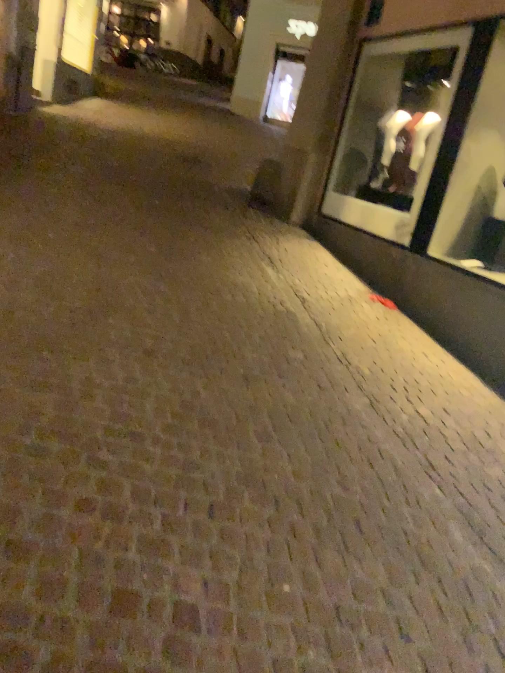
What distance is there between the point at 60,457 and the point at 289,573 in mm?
871

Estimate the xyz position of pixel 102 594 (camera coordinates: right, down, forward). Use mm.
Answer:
(-402, 715, 1508)

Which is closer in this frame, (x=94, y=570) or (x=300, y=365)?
(x=94, y=570)

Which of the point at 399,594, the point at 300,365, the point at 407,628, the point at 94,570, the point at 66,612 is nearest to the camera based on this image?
the point at 66,612

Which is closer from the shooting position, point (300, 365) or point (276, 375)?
point (276, 375)

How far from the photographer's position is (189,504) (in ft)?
6.39

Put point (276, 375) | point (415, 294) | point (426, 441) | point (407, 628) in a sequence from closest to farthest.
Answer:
point (407, 628), point (426, 441), point (276, 375), point (415, 294)

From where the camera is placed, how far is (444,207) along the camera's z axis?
4637 millimetres

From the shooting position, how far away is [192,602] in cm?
158

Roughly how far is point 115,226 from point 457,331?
113 inches

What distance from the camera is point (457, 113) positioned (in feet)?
14.8

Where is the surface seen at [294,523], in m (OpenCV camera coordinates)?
(0.16, 0.71, 2.03)

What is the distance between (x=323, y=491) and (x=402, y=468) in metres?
0.54

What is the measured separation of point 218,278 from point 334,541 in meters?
2.61

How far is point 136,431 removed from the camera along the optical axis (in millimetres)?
2238

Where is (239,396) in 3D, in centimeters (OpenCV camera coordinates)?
(-6, 34, 277)

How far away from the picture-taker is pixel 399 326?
4.42m

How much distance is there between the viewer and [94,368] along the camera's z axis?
2.58 meters

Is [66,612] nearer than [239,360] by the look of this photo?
Yes

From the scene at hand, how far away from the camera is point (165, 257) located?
171 inches

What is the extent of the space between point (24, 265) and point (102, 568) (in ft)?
7.76

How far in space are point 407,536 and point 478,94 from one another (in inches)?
139

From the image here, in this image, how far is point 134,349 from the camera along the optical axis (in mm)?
2869
